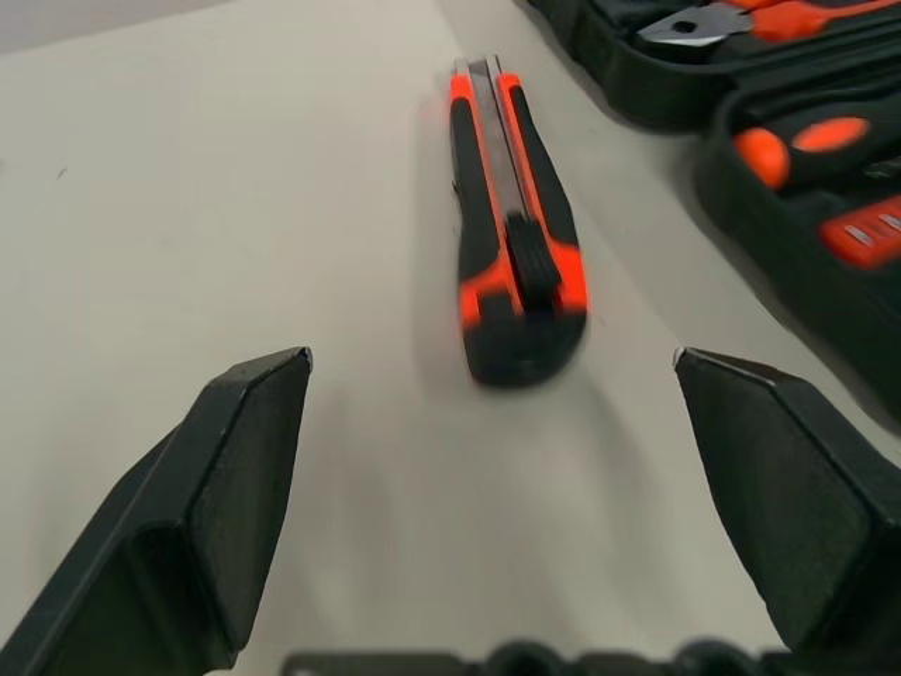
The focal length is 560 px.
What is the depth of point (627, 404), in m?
0.152
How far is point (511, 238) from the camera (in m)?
0.166
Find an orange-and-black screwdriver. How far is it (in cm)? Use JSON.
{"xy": [524, 296], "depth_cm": 15.7}
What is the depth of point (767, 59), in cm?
19.6
